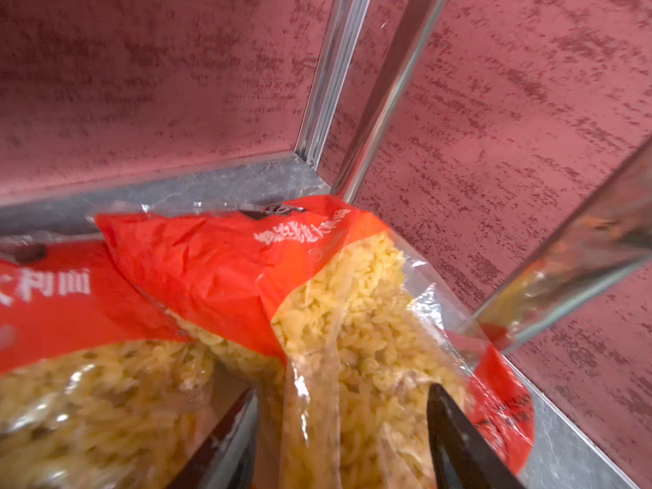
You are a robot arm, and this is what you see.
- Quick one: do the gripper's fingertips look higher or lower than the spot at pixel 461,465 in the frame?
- higher
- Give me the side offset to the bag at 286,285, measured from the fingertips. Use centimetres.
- 2.3cm to the left
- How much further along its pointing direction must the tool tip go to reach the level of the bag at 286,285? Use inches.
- approximately 1.6in
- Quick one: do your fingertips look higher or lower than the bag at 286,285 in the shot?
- lower
